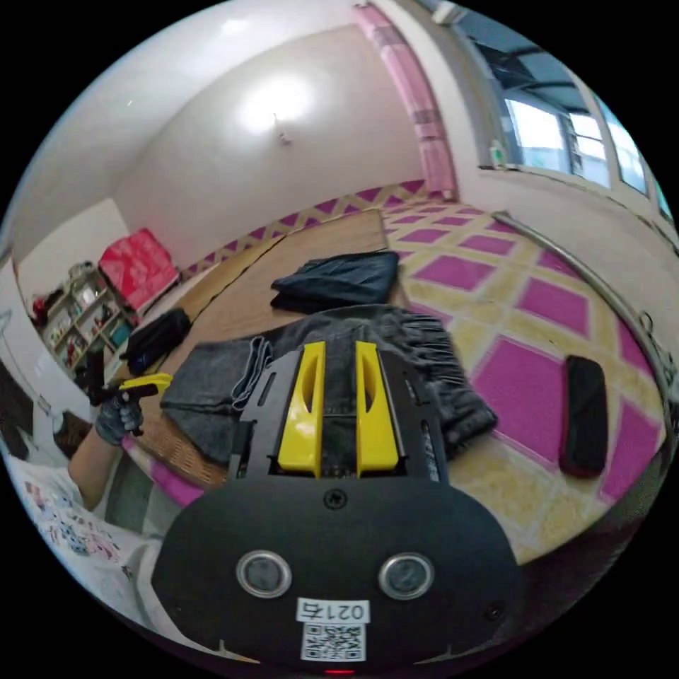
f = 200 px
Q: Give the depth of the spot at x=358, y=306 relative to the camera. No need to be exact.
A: ~0.42 m
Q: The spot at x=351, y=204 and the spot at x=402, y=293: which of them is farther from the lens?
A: The spot at x=351, y=204
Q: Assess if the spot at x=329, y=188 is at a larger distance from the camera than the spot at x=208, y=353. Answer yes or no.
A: Yes
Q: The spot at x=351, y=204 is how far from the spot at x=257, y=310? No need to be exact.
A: ~1.67 m
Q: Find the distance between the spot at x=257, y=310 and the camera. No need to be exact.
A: ~0.69 m
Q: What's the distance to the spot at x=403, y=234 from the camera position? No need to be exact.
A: ~0.88 m
